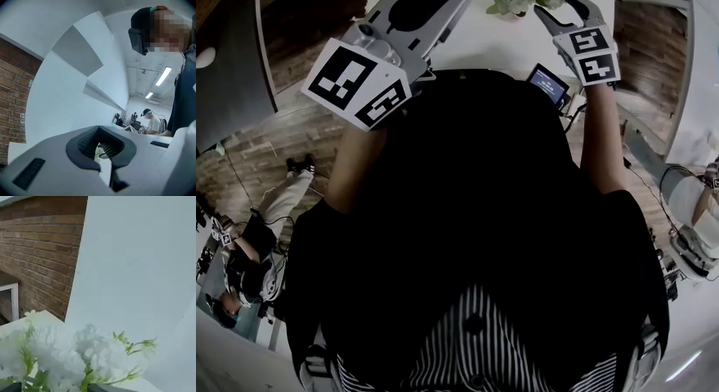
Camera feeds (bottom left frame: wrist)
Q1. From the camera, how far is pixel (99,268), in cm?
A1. Roughly 46.1 centimetres

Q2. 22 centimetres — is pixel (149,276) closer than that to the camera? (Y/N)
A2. N

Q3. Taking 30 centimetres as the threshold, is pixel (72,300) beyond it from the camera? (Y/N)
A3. Y

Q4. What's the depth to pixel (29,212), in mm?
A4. Roughly 777 millimetres

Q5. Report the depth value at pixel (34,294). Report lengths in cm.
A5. Roughly 93.6 centimetres

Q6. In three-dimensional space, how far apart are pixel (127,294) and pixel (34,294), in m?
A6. Roughly 0.770 metres

